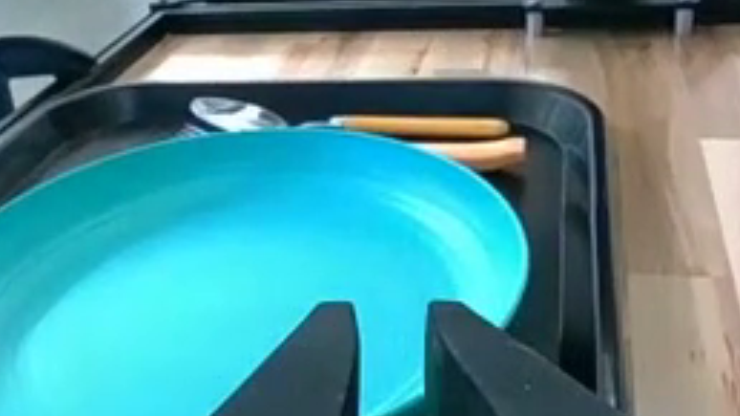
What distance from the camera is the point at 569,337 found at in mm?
365

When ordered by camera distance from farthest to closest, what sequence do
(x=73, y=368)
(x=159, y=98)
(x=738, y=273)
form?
(x=159, y=98)
(x=738, y=273)
(x=73, y=368)

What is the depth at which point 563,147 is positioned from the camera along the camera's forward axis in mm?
521

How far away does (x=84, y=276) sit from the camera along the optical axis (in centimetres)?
43.5

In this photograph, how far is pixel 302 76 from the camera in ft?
2.226

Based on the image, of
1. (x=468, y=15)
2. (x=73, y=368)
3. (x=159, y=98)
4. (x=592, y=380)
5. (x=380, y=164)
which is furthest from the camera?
(x=468, y=15)

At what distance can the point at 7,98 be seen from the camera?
26.31 inches

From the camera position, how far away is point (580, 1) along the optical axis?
71.3 centimetres

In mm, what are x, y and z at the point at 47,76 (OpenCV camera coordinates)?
(-235, -96, 659)

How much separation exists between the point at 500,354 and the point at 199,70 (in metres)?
0.640

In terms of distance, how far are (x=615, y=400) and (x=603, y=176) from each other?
0.550 ft

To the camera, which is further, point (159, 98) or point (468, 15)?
point (468, 15)

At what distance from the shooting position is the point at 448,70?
2.168ft

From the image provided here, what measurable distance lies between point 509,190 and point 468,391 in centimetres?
40.8

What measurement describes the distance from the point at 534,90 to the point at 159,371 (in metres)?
0.294

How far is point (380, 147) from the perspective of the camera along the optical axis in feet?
1.553

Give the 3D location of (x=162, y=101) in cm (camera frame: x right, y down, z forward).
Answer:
(-14.0, -7.1, 61.2)

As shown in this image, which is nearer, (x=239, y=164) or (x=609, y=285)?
(x=609, y=285)

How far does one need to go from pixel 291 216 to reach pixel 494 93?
168 mm

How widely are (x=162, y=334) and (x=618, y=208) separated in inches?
8.97

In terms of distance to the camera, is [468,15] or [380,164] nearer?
[380,164]

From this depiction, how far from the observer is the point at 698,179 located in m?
0.491

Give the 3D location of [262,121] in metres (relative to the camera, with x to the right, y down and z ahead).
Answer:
(-0.067, -0.053, 0.565)
